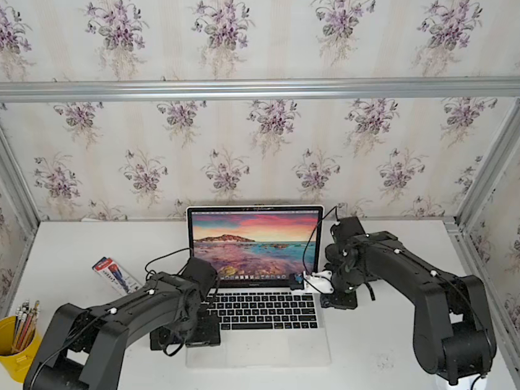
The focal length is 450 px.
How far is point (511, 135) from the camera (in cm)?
105.1
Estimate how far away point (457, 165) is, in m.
1.16
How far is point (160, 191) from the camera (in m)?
1.20
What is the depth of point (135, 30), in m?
0.90
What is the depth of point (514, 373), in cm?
97.0
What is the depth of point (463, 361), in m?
0.62
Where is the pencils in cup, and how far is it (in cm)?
(26, 321), 84.0 cm
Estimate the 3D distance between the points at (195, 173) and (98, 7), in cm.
42.7
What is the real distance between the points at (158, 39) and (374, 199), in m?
0.69
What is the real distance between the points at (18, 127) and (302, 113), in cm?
66.4
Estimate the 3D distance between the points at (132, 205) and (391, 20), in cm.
75.0
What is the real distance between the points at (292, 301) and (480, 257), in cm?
56.0
